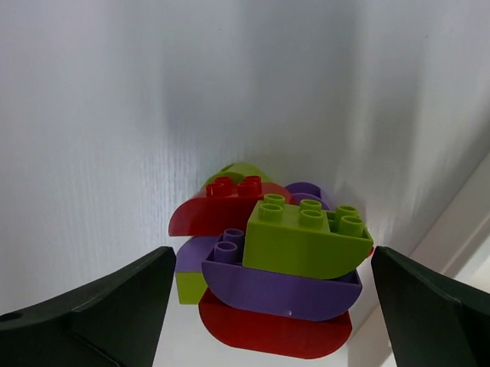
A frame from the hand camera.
Which side of the fingers is the red lego located at x=222, y=206 on, and how far over? Use m.
=> left by 0.023
Going 0.01 metres along the direction the fingers point: short of the red lego located at x=222, y=206 still?
=> yep
